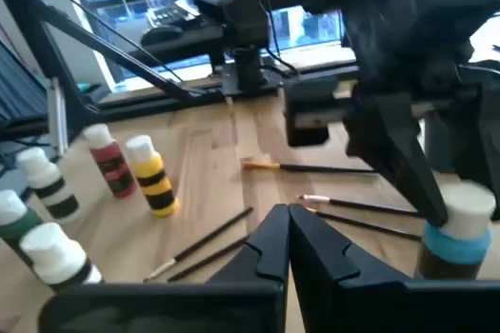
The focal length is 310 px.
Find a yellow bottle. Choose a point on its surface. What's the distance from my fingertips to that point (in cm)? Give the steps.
Where the fingertips would meet: pixel (293, 213), depth ~ 10.9 cm
Yellow bottle: pixel (146, 161), depth ~ 33.7 cm
Forward = object depth - fingertip depth = 33.7 - 10.9 = 22.8 cm
Right of the fingertips ~ -13.9 cm
Down from the fingertips ~ -1.9 cm
Total distance = sqrt(forward**2 + right**2 + down**2) = sqrt(22.8**2 + (-13.9)**2 + (-1.9)**2) = 26.8 cm
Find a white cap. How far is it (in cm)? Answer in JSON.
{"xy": [4, 205], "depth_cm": 27.6}
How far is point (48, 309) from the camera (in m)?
0.034
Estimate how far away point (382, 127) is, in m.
0.182
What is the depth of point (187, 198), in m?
0.401
